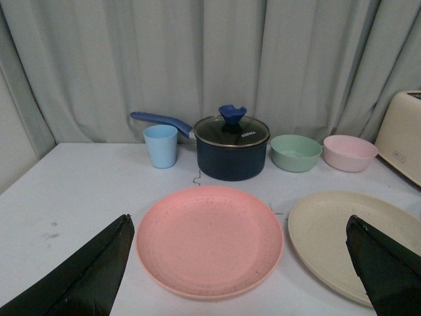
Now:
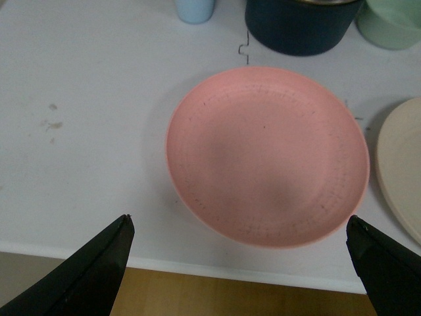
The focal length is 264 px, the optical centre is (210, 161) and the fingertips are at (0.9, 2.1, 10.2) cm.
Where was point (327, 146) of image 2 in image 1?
[257, 231]
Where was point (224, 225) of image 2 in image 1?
[180, 290]
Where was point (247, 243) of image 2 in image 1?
[198, 300]
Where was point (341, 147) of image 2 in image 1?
[266, 231]
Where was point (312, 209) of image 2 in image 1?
[248, 274]
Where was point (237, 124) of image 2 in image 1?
[191, 224]
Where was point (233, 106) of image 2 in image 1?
[188, 212]
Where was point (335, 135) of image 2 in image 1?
[262, 224]
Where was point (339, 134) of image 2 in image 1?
[264, 223]
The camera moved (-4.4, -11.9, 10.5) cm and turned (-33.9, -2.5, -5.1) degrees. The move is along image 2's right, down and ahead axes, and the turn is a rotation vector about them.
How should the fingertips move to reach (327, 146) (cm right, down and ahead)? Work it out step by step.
Match in image 1: (257, 231)
Lens distortion: small
Corrected for the turn = (257, 231) rotated by (33.9, 2.5, 5.1) degrees = (271, 75)
Disparity in y = 75 - 146 = -71 px
Pixels from centre = 75 - 161 = -86 px
Depth = (focal length × move down - pixels from centre × move ahead) / disparity = (264 × (-11.9) - (-86) × 10.5) / (-71) = (-3141.6 - (-903)) / (-71) = -2238.6 / (-71) = 31.5 cm
Right of the camera ≈ 14.2 cm
Down from the camera ≈ -1.8 cm
From the fingertips = (right, down, depth) - fingertips = (14.2, -1.8, 31.5) - (0.9, 2.1, 10.2) = (13.3, -3.9, 21.3) cm
Between the fingers? no
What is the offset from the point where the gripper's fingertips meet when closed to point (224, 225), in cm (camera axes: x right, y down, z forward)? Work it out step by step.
Match in image 1: (180, 290)
Lens distortion: small
Corrected for the turn = (180, 290) rotated by (33.9, 2.5, 5.1) degrees = (191, 122)
Disparity in y = 122 - 225 = -103 px
Pixels from centre = 122 - 161 = -39 px
Depth = (focal length × move down - pixels from centre × move ahead) / disparity = (264 × (-11.9) - (-39) × 10.5) / (-103) = (-3141.6 - (-409.5)) / (-103) = -2732.1 / (-103) = 26.5 cm
Right of the camera = (x - centre x) × depth / focal length = (224 - 210) × 26.5 / 264 = 1.4 cm
Down from the camera = (y - centre y) × depth / focal length = (225 - 161) × 26.5 / 264 = 6.4 cm
From the fingertips = (right, down, depth) - fingertips = (1.4, 6.4, 26.5) - (0.9, 2.1, 10.2) = (0.5, 4.3, 16.3) cm
Between the fingers? no
